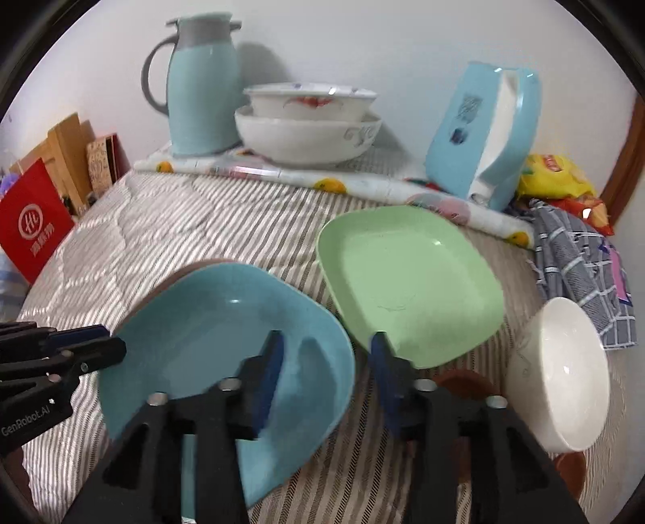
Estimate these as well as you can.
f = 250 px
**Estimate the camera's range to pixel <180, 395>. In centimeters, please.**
12.5 centimeters

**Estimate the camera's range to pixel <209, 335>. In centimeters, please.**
15.1 centimeters

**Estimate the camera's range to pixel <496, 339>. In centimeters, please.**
17.5 centimeters

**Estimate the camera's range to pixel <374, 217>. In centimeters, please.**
21.6 centimeters

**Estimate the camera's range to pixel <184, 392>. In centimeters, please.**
12.6 centimeters

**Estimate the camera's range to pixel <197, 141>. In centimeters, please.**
29.9 centimeters

